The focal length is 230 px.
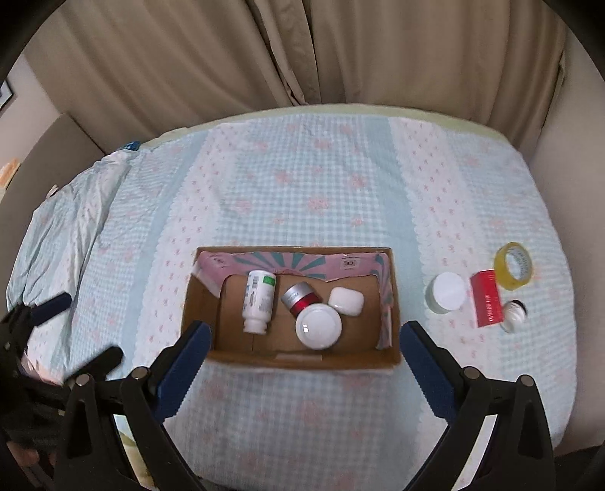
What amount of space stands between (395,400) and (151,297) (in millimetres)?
533

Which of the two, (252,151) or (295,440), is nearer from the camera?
(295,440)

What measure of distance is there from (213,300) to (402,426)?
0.39 m

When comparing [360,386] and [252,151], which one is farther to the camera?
[252,151]

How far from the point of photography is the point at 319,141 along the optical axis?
54.8 centimetres

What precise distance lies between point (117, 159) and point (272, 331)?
90.1cm

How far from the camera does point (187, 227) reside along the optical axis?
50.1 cm

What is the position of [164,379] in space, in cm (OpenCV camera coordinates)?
(-5.0, 4.4, 6.4)

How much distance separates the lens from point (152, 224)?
20.78 inches

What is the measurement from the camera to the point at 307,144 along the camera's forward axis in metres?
0.55

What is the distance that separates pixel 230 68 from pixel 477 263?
892 mm

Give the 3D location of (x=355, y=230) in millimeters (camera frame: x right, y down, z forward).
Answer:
(101, -53, 436)

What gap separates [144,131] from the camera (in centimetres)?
75.3

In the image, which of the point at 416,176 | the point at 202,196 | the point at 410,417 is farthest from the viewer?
the point at 202,196

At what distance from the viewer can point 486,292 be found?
0.31 meters

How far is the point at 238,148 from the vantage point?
587mm

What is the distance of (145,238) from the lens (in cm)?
51.3
